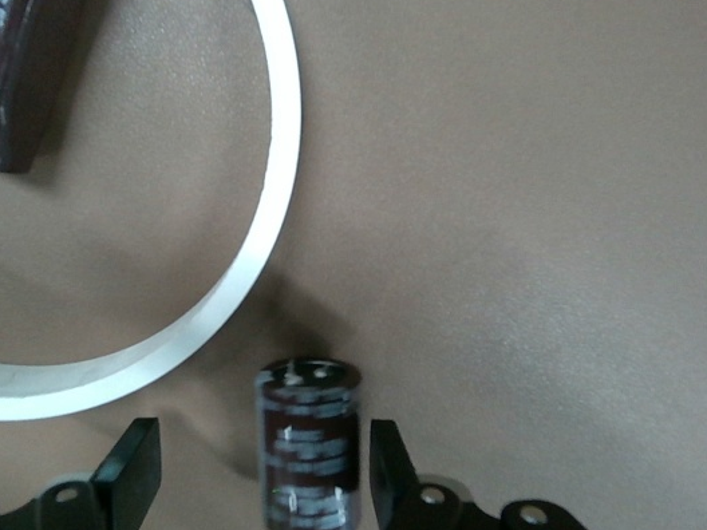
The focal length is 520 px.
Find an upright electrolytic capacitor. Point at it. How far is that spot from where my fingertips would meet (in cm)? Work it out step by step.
Where the fingertips would meet: pixel (263, 460), depth ≈ 16.4 cm
Upright electrolytic capacitor: pixel (311, 449), depth ≈ 14.1 cm
Forward = object depth − fingertip depth = 14.1 − 16.4 = -2.3 cm
Right of the fingertips ≈ 1.4 cm
Down from the fingertips ≈ -1.2 cm
Straight-line distance = √(forward² + right² + down²) = √((-2.3)² + 1.4² + (-1.2)²) = 2.9 cm
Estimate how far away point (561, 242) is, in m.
0.16
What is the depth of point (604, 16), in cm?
14.6
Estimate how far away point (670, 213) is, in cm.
15.7
